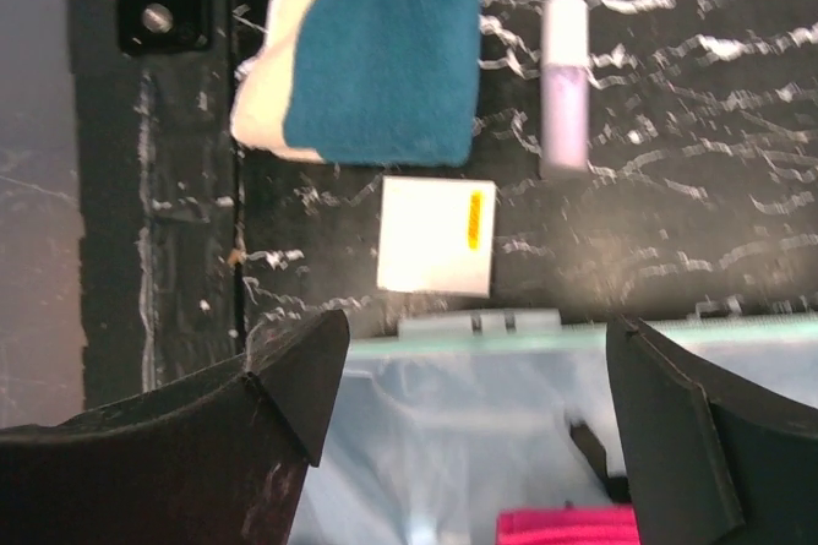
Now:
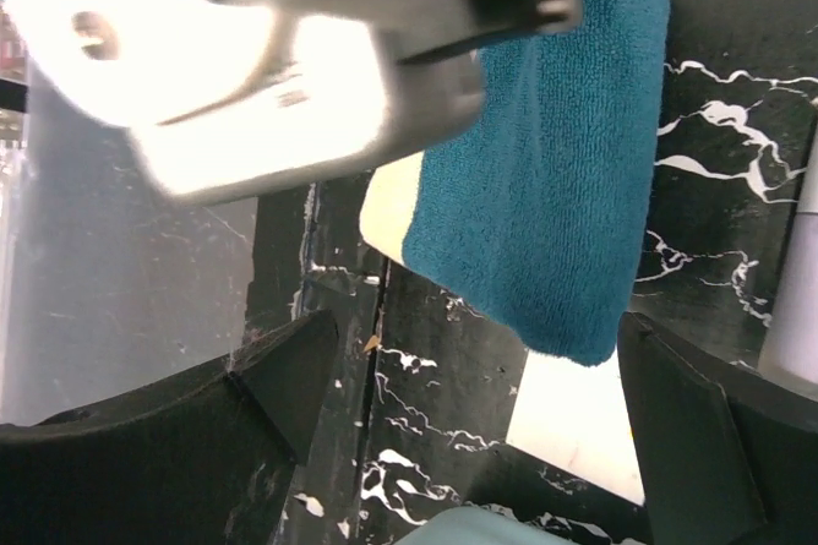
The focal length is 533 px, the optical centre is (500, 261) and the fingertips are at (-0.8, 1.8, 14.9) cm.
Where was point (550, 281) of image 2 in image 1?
[418, 102]
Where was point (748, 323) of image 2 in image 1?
[528, 155]
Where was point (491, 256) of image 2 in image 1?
[370, 101]
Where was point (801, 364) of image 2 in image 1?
[562, 159]
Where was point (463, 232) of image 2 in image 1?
[342, 92]
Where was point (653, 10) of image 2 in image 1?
out of view
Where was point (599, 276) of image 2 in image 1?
[456, 86]
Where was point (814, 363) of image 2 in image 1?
[569, 156]
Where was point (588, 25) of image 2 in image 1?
out of view
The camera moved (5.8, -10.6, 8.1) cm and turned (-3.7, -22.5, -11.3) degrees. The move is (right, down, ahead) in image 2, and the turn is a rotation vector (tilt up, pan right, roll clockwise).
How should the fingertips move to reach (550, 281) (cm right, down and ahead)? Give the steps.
In image 1: (418, 102)
Lens distortion: small
Corrected for the turn = (418, 102) rotated by (3.7, 22.5, 11.3) degrees = (668, 66)
Disparity in y = 66 - 281 = -215 px
Pixels from centre = 66 - 261 = -195 px
Depth = (focal length * move down - pixels from centre * move ahead) / disparity = (533 * (-10.6) - (-195) * 8.1) / (-215) = (-5649.8 - (-1579.5)) / (-215) = -4070.3 / (-215) = 18.9 cm
Right of the camera = (x - centre x) * depth / focal length = (550 - 500) * 18.9 / 533 = 1.8 cm
Down from the camera = (y - centre y) * depth / focal length = (281 - 261) * 18.9 / 533 = 0.7 cm
From the fingertips = (right, down, depth) - fingertips = (1.8, 0.7, 18.9) - (-0.8, 1.8, 14.9) = (2.6, -1.1, 4.0) cm
Is that point where the fingertips would close? no
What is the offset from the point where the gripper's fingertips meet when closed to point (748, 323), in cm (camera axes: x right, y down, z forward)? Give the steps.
In image 1: (528, 155)
Lens distortion: small
Corrected for the turn = (528, 155) rotated by (3.7, 22.5, 11.3) degrees = (783, 135)
Disparity in y = 135 - 323 = -188 px
Pixels from centre = 135 - 261 = -126 px
Depth = (focal length * move down - pixels from centre * move ahead) / disparity = (533 * (-10.6) - (-126) * 8.1) / (-188) = (-5649.8 - (-1020.6)) / (-188) = -4629.2 / (-188) = 24.6 cm
Right of the camera = (x - centre x) * depth / focal length = (748 - 500) * 24.6 / 533 = 11.4 cm
Down from the camera = (y - centre y) * depth / focal length = (323 - 261) * 24.6 / 533 = 2.9 cm
From the fingertips = (right, down, depth) - fingertips = (11.4, 2.9, 24.6) - (-0.8, 1.8, 14.9) = (12.2, 1.1, 9.7) cm
Is that point where the fingertips would close? no
